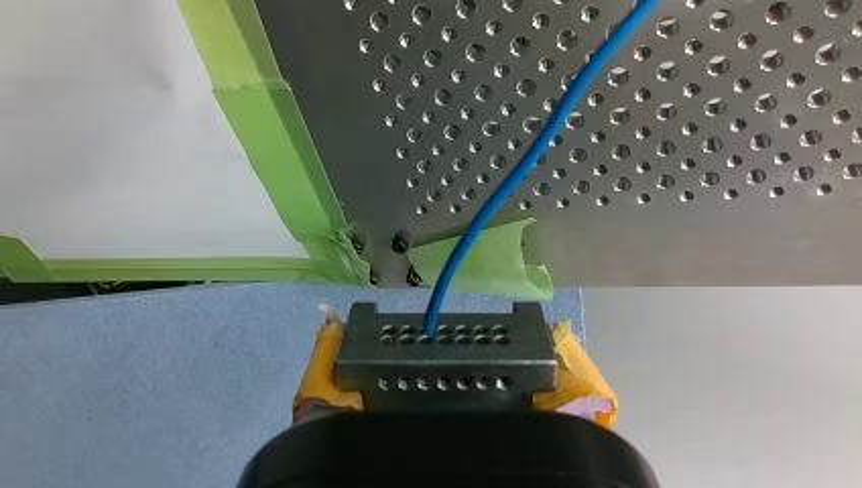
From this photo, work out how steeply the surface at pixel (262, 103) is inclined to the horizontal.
2 degrees
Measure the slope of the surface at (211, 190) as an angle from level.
3 degrees
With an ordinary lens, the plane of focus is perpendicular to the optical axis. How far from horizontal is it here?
46 degrees
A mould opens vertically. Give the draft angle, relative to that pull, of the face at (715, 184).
88 degrees
